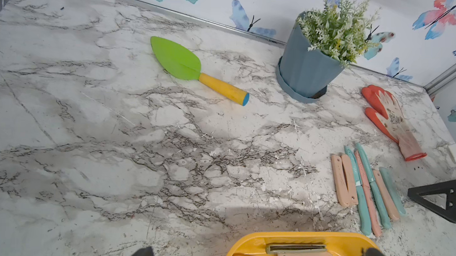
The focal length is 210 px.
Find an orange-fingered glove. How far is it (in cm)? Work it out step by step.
Location: (387, 116)
Edge pixels: (369, 85), (410, 160)
Size in pixels = √((410 - 369)² + (160 - 85)²) = 85 px
Actual size ≈ 21.4 cm
Depth = focal length · actual size / size in pixels = 210 · 21.4 / 85 = 52.9 cm
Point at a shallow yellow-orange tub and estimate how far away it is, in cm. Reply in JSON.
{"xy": [343, 244], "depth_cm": 32.1}
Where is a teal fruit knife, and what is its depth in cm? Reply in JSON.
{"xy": [385, 221], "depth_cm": 41.4}
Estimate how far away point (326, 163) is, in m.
0.436
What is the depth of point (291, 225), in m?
0.347
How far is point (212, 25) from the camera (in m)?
0.504
